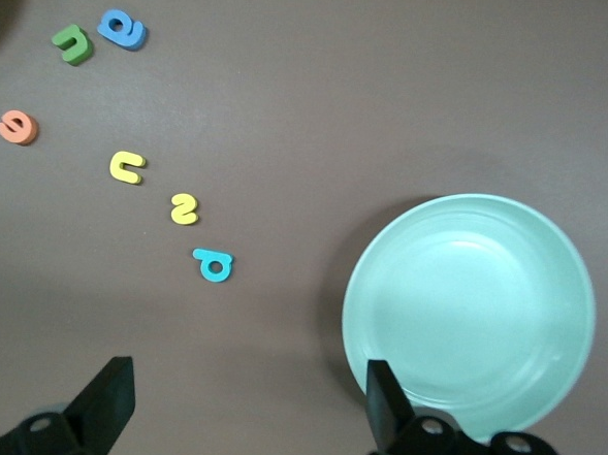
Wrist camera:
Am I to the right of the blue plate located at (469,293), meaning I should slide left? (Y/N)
N
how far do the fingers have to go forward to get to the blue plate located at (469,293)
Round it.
16cm or so.
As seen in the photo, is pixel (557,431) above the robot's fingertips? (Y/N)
N.
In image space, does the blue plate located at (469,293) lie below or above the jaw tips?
In the 2D image, the blue plate located at (469,293) is above the jaw tips.
